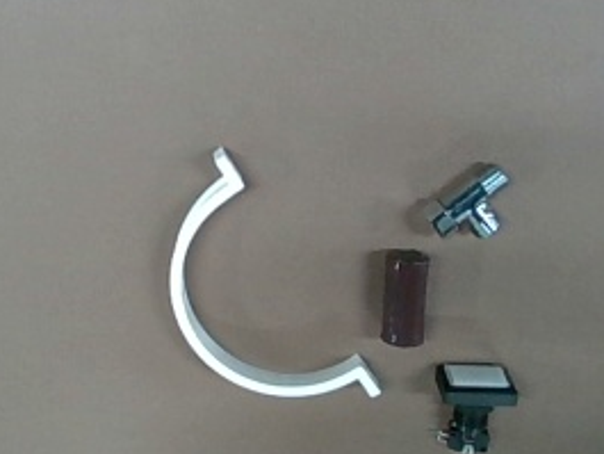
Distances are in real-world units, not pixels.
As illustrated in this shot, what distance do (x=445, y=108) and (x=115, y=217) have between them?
23.5 centimetres

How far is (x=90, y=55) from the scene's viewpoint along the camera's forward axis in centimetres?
57.0

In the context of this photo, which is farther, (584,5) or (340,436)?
(340,436)

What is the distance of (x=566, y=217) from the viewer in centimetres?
61.7

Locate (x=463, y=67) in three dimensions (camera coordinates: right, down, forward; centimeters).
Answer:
(10.6, -10.6, 58.6)

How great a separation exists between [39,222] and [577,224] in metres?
0.369

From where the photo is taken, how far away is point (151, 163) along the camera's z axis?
1.937 ft

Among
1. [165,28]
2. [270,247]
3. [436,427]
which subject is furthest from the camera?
[436,427]

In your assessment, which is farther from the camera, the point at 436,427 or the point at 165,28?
the point at 436,427

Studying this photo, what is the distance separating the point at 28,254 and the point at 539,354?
365mm

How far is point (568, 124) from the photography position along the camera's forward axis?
0.600 meters

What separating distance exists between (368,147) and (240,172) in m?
0.087

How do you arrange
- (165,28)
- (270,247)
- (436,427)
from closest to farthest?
(165,28), (270,247), (436,427)

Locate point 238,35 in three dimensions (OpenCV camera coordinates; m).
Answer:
(-0.042, -0.126, 0.572)

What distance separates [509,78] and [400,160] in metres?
0.090

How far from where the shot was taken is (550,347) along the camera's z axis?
2.101ft

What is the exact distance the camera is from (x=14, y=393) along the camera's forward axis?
2.057 ft

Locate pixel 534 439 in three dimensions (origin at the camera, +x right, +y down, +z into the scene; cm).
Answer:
(16.7, 15.2, 65.8)

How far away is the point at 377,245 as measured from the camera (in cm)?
61.4

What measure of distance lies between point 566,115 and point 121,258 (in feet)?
1.037

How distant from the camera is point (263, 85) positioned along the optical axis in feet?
1.907

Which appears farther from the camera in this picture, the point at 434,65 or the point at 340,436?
the point at 340,436

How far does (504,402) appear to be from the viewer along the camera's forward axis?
2.010 feet
